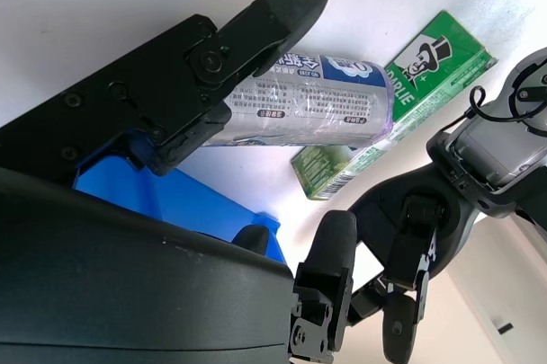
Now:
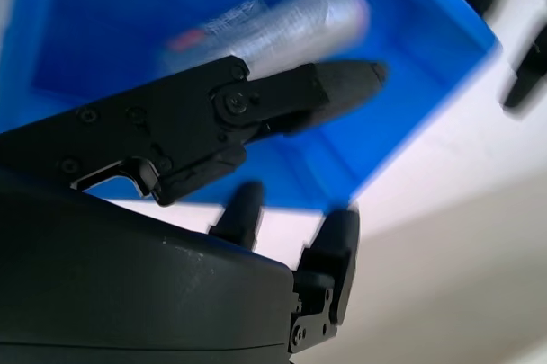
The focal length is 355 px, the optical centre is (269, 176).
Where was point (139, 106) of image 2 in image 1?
on the gripper
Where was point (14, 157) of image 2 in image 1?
on the gripper
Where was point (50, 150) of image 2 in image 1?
on the gripper
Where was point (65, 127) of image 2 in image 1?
on the gripper
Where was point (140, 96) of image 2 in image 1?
on the gripper
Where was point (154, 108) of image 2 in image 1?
on the gripper
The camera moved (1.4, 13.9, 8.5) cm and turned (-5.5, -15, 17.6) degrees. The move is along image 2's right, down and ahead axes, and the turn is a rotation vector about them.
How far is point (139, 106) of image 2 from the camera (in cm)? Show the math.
Same point in image 1: it moves with the camera, so can't triangulate
Estimated depth ≈ 7.5 cm
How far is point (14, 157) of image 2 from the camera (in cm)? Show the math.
Same point in image 1: it moves with the camera, so can't triangulate
Estimated depth ≈ 6.2 cm
